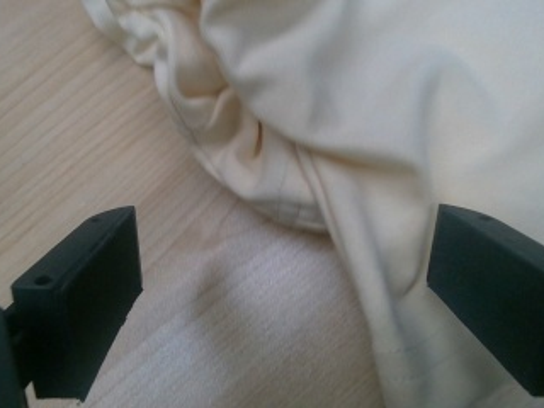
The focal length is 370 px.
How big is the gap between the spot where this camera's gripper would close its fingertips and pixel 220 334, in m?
0.04

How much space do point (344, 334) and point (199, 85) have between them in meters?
0.09

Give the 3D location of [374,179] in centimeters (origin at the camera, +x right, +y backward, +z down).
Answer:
(2.8, -10.5, -0.7)

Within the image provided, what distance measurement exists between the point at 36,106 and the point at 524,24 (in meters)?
0.20

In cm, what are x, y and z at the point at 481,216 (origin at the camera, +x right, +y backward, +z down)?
(4.7, -8.6, 0.3)

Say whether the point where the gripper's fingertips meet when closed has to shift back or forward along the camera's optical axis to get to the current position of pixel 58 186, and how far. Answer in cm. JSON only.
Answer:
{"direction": "forward", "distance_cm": 3.3}

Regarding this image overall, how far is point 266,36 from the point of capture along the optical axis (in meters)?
0.11

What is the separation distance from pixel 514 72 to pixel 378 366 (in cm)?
9.6

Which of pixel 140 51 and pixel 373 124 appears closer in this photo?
pixel 373 124

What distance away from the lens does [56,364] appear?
0.205ft

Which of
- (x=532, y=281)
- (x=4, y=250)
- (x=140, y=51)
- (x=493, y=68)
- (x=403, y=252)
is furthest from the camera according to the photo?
(x=140, y=51)

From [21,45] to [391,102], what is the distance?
19.0 cm

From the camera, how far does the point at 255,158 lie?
122 millimetres

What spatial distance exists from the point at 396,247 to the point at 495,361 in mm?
34

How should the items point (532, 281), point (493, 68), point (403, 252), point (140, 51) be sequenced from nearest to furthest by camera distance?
1. point (532, 281)
2. point (403, 252)
3. point (493, 68)
4. point (140, 51)

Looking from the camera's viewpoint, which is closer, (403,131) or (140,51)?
(403,131)

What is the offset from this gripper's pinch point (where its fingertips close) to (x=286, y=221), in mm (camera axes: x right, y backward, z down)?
(3, -8, -2)

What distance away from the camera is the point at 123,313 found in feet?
0.28

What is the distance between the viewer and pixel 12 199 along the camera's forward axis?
14.8 centimetres

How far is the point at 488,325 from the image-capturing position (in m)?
0.08

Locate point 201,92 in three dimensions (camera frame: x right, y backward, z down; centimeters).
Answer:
(-2.5, -12.8, -3.9)

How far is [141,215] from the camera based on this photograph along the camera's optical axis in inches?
5.35

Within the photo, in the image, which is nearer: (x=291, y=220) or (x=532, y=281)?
(x=532, y=281)

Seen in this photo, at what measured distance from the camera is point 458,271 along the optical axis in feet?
0.28

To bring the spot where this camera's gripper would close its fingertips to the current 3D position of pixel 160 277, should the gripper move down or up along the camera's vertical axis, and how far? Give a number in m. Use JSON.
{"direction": "down", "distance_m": 0.018}

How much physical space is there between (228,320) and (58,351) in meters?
0.06

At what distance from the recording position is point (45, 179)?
5.87 inches
